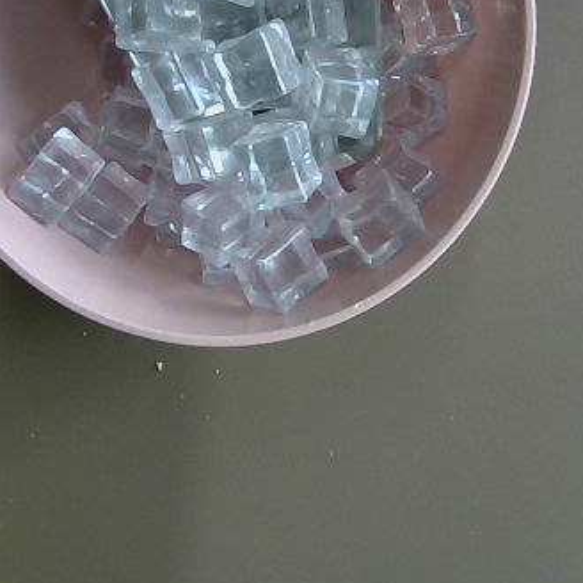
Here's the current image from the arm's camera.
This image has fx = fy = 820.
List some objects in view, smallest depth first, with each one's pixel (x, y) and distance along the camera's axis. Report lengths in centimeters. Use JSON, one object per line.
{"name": "clear ice cube", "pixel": [260, 66], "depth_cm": 25.8}
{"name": "clear ice cube", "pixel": [279, 164], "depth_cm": 26.3}
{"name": "clear ice cube", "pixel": [180, 84], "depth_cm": 26.6}
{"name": "clear ice cube", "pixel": [201, 150], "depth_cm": 27.0}
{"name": "clear ice cube", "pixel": [283, 265], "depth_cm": 27.9}
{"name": "clear ice cube", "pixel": [379, 217], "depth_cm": 28.0}
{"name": "clear ice cube", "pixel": [64, 167], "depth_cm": 29.1}
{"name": "clear ice cube", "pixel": [114, 198], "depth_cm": 29.8}
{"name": "clear ice cube", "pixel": [71, 116], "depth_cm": 31.0}

